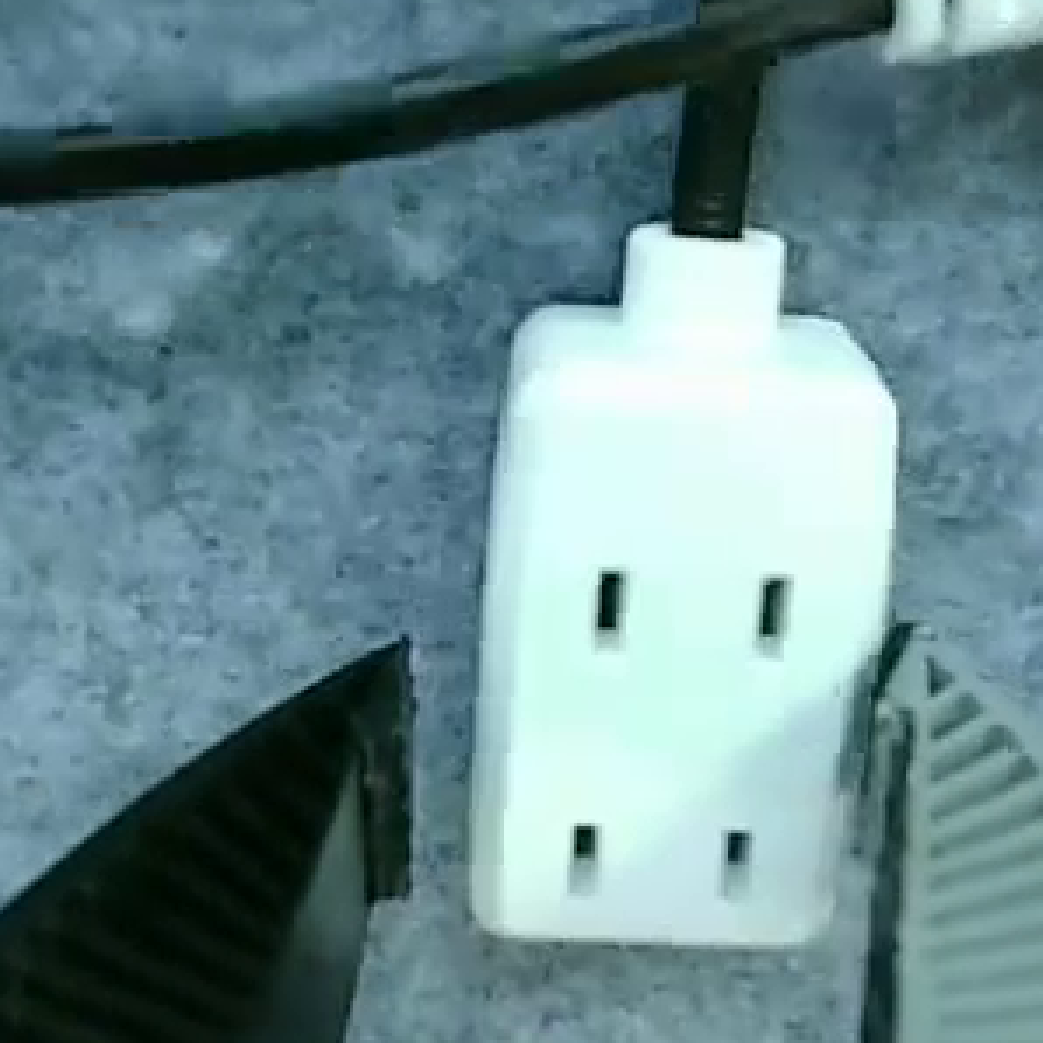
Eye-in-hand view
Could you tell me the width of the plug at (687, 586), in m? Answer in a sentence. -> I'd estimate 0.031 metres.
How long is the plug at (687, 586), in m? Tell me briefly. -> Maybe 0.056 metres.
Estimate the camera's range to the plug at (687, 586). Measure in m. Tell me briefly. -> About 0.120 metres from the camera.
